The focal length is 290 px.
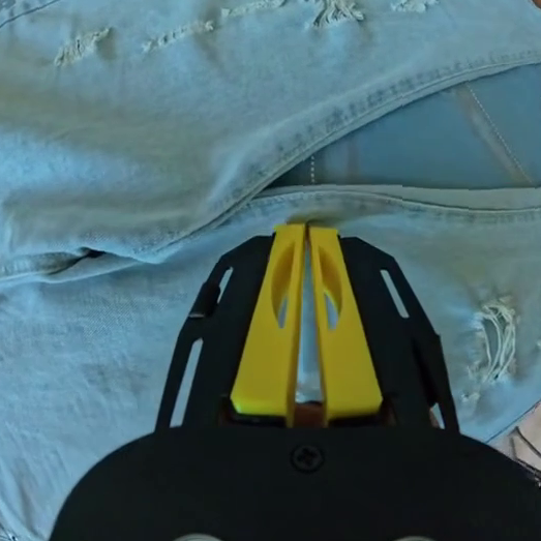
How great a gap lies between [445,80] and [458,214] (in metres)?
0.14

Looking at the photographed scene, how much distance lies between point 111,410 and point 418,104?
0.33m

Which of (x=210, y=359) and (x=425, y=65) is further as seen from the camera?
(x=425, y=65)

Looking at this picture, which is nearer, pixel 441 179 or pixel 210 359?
pixel 210 359

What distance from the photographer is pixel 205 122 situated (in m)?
0.18

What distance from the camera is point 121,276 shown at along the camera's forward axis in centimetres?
16.4

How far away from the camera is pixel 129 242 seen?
0.15 meters

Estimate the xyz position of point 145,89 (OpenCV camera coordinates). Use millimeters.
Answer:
(-95, -127, 176)

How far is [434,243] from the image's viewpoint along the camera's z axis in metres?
0.19

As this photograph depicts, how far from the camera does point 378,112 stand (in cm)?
19.4

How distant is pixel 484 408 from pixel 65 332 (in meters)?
0.33

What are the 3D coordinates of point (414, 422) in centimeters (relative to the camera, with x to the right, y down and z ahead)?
(3.2, 3.6, 5.7)

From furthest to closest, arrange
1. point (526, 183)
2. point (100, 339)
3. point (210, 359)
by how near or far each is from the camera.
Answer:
1. point (526, 183)
2. point (100, 339)
3. point (210, 359)

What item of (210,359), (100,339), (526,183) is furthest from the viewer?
(526,183)

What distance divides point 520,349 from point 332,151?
0.25 metres

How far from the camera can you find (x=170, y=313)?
173 mm

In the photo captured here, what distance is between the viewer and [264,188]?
17.9 cm

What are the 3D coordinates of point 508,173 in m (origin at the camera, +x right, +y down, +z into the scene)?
(0.229, -0.090, 0.210)

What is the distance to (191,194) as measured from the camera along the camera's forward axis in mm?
171

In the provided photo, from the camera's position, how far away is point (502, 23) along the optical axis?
0.22 meters

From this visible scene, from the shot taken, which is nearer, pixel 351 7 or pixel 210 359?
pixel 210 359

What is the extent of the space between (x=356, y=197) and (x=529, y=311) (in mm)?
207

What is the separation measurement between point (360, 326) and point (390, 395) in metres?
0.02
